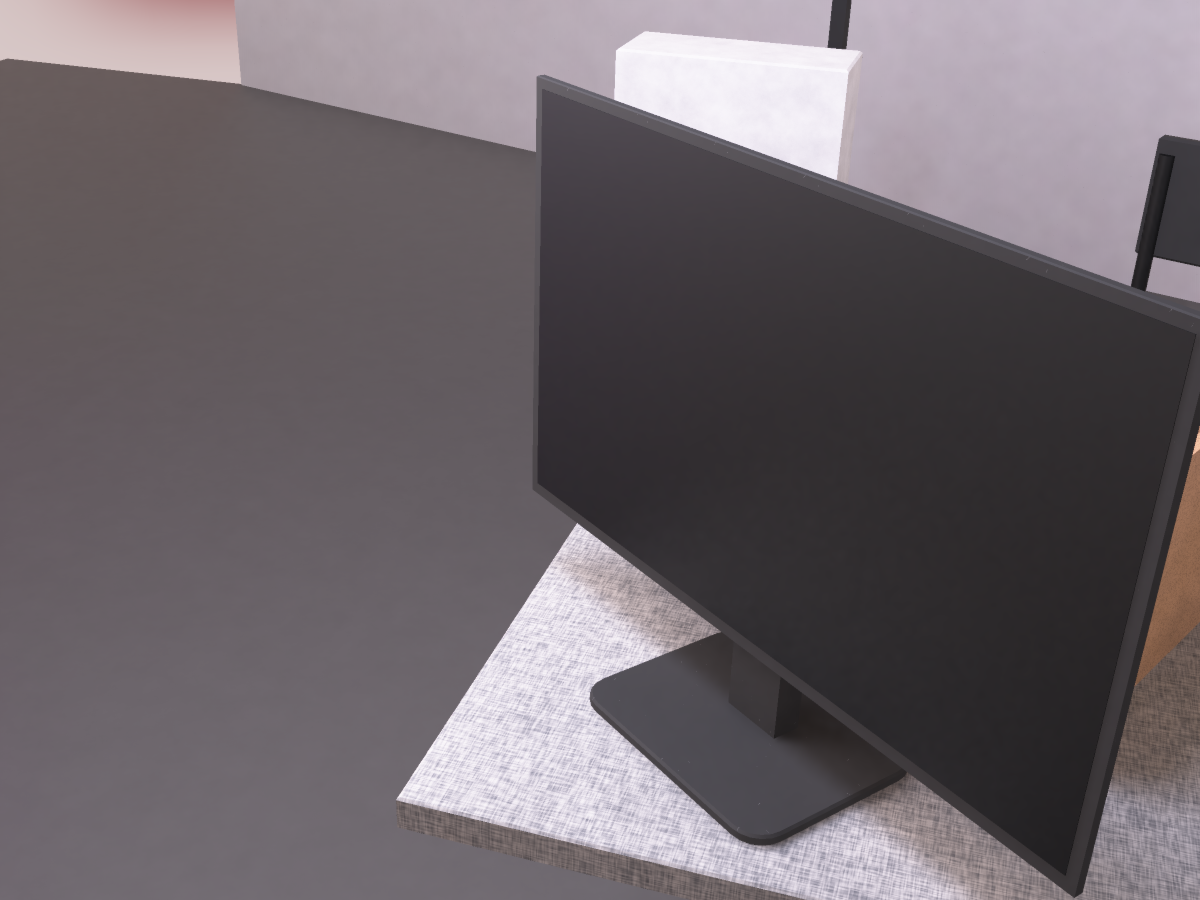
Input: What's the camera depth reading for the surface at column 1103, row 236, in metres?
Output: 4.28 meters
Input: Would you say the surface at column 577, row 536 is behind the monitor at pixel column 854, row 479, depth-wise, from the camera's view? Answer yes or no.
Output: yes
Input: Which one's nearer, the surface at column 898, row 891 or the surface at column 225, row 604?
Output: the surface at column 898, row 891
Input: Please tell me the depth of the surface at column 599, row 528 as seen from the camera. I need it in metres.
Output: 1.22 meters
